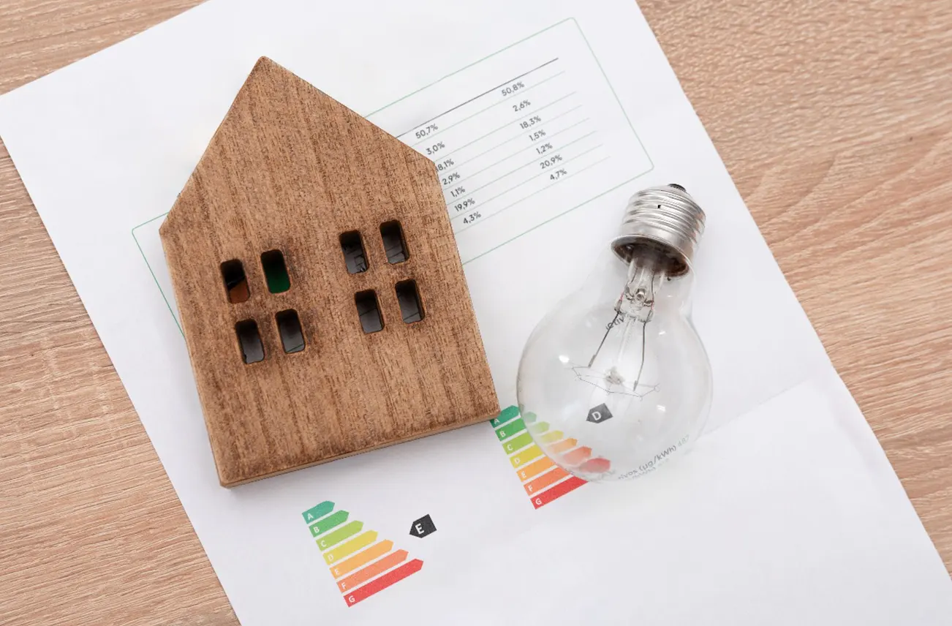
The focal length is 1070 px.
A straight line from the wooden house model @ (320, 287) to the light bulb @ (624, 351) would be 9.9cm long.
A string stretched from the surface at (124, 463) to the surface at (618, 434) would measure 16.3cm.
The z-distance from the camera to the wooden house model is 33.9cm.
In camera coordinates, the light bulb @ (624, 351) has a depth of 34.1cm.
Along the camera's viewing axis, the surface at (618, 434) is 33.7cm out.
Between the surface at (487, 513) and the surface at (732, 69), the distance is 17.7cm.
